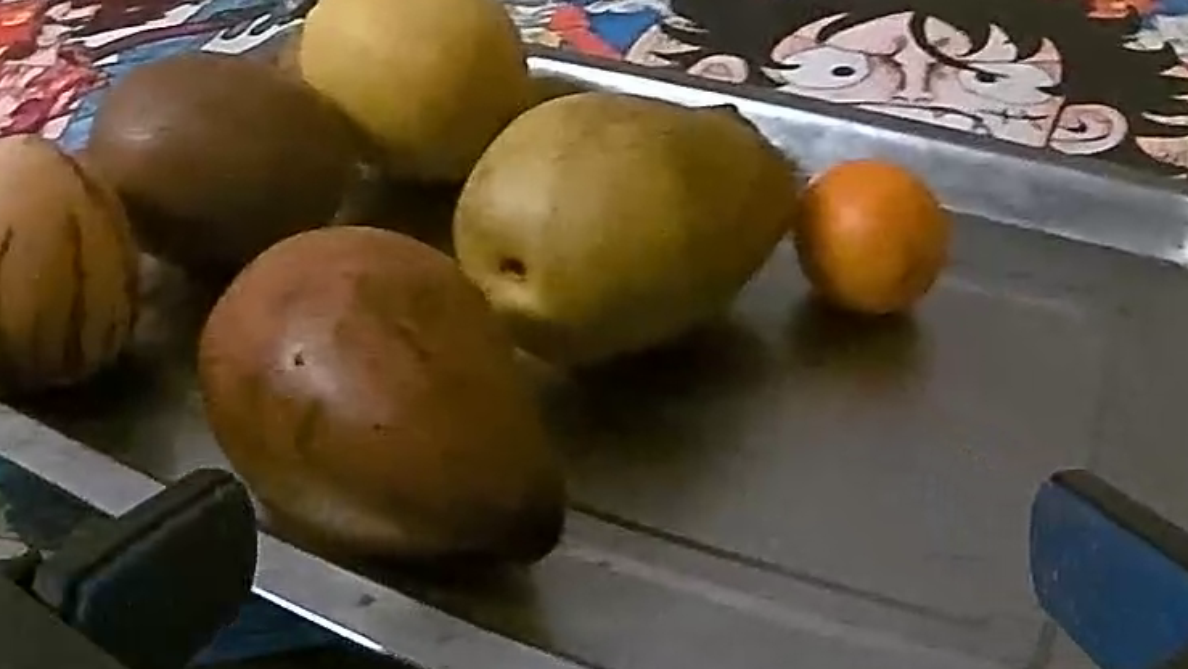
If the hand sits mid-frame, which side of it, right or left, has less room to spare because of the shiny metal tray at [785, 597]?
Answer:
Right
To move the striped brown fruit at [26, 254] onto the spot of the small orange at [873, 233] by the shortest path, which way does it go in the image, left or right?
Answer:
Right
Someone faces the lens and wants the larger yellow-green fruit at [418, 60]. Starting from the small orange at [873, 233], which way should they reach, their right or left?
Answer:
Right
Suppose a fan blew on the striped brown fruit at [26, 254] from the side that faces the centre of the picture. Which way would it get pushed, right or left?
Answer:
Left
